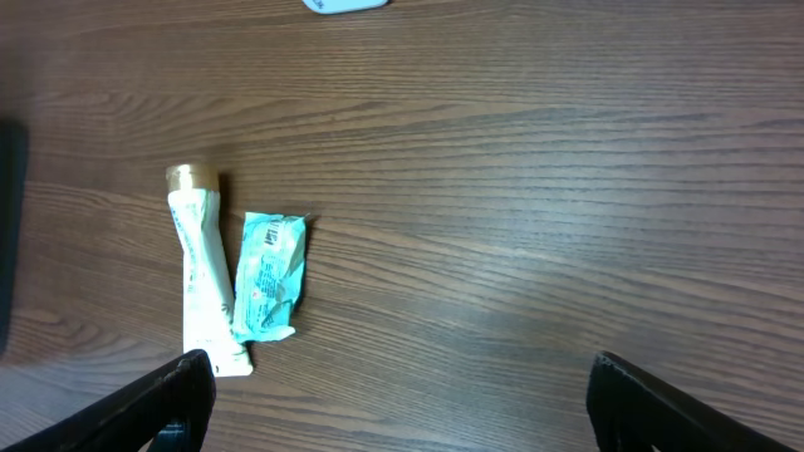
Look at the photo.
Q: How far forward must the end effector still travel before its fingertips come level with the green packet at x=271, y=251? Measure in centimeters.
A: 24.9 centimeters
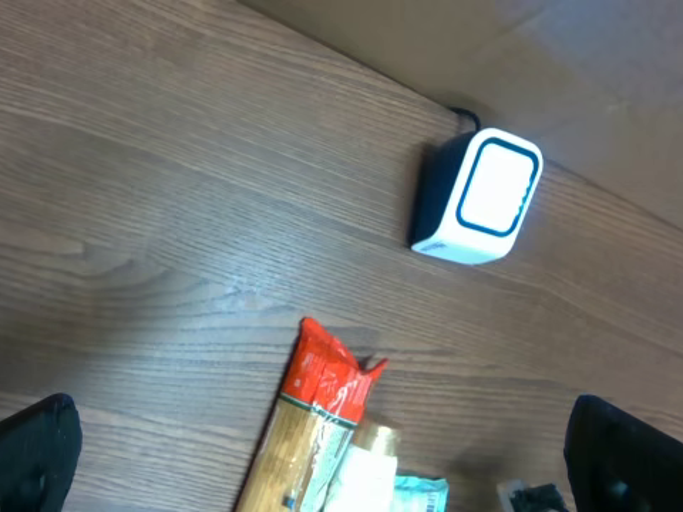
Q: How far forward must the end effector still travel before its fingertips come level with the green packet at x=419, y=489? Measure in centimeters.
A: 23.8 centimeters
